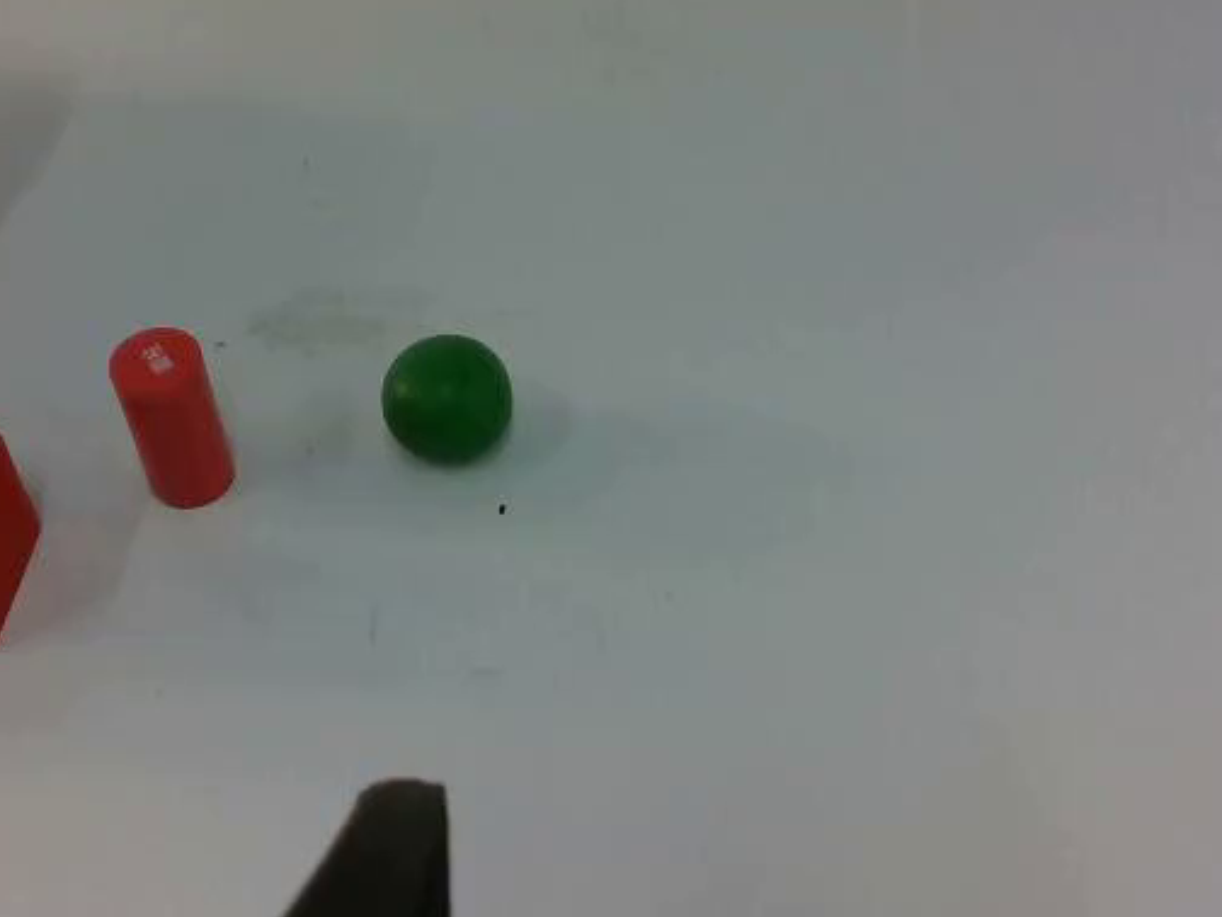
Compared to 5.7 cm, is the red cylinder near <161, 382> wider? no
2 cm of clearance, enough for the green ball near <447, 399>? no
How far off is the green ball near <447, 399> from whoever took this picture? I'd estimate 48.4 cm.
